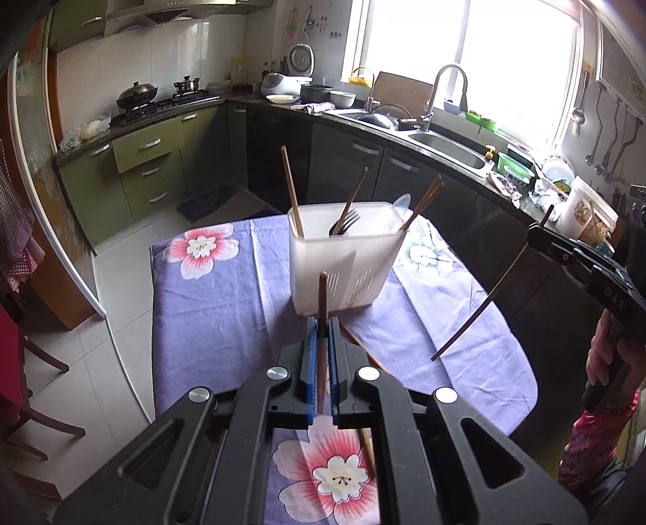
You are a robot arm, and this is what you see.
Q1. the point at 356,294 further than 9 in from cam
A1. yep

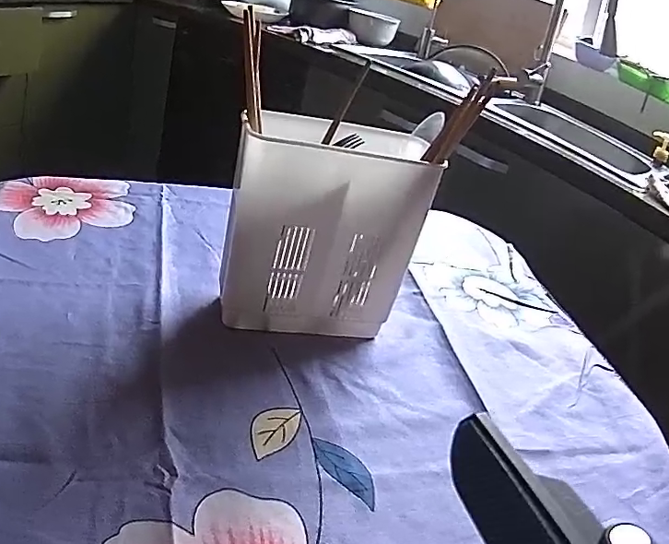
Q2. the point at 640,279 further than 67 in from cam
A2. nope

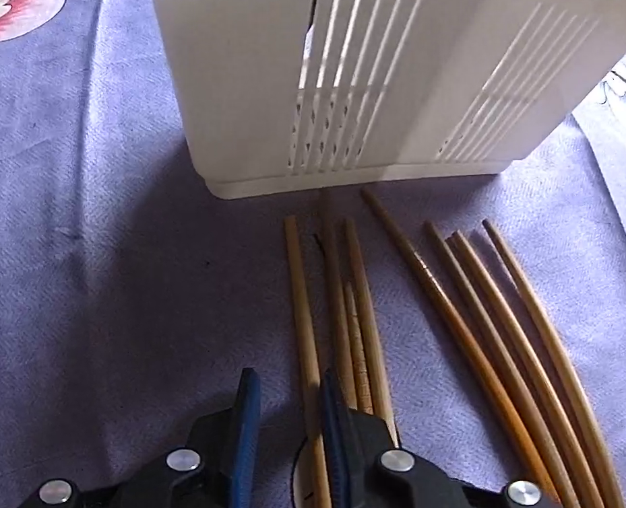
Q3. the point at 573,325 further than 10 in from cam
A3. nope

